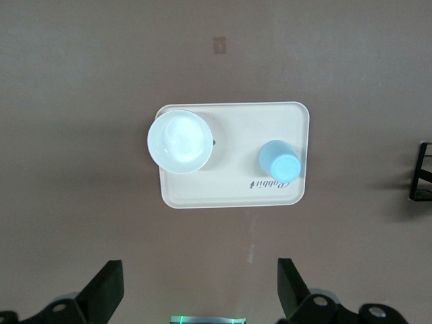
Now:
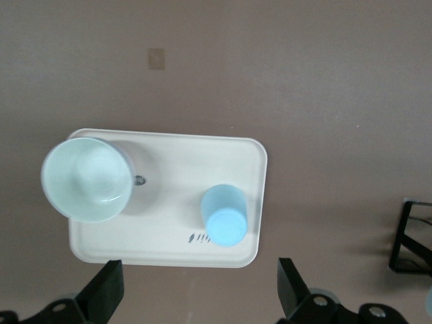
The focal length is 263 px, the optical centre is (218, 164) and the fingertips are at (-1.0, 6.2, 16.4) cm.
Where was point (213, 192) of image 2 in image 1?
[268, 146]
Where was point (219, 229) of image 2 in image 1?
[280, 169]
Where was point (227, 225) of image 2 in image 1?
[286, 165]
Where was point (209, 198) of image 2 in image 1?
[265, 151]
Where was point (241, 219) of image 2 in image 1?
[297, 160]
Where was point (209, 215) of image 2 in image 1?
[271, 161]
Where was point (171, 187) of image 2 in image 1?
[235, 145]
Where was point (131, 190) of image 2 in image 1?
[210, 147]
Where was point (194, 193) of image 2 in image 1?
[253, 149]
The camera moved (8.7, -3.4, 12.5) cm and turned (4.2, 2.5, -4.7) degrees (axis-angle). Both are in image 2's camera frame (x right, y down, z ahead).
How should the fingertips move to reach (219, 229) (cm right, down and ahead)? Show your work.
In image 1: (280, 169)
Lens distortion: small
Corrected for the turn = (280, 169) rotated by (-4.2, -2.5, 4.7) degrees = (267, 193)
Disparity in x = 267 - 219 = 48 px
Pixels from centre = 267 - 218 = 49 px
Depth = (focal length * move right - pixels from centre * move ahead) / disparity = (263 * 8.7 - 49 * 12.5) / 48 = (2288.1 - 612.5) / 48 = 1675.6 / 48 = 34.9 cm
Right of the camera = (x - centre x) * depth / focal length = (219 - 218) * 34.9 / 263 = 0.1 cm
Down from the camera = (y - centre y) * depth / focal length = (229 - 164) * 34.9 / 263 = 8.6 cm
From the fingertips = (right, down, depth) - fingertips = (0.1, 8.6, 34.9) - (-1.0, 6.2, 16.4) = (1.1, 2.4, 18.5) cm
If I closed now, would that point be between the fingertips? no
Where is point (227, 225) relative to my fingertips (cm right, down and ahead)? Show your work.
In image 1: (286, 165)
Lens distortion: small
Corrected for the turn = (286, 165) rotated by (-4.2, -2.5, 4.7) degrees = (273, 189)
Disparity in x = 273 - 227 = 46 px
Pixels from centre = 273 - 218 = 55 px
Depth = (focal length * move right - pixels from centre * move ahead) / disparity = (263 * 8.7 - 55 * 12.5) / 46 = (2288.1 - 687.5) / 46 = 1600.6 / 46 = 34.8 cm
Right of the camera = (x - centre x) * depth / focal length = (227 - 218) * 34.8 / 263 = 1.2 cm
Down from the camera = (y - centre y) * depth / focal length = (225 - 164) * 34.8 / 263 = 8.1 cm
From the fingertips = (right, down, depth) - fingertips = (1.2, 8.1, 34.8) - (-1.0, 6.2, 16.4) = (2.2, 1.9, 18.4) cm
If I closed now, would that point be between the fingertips? no
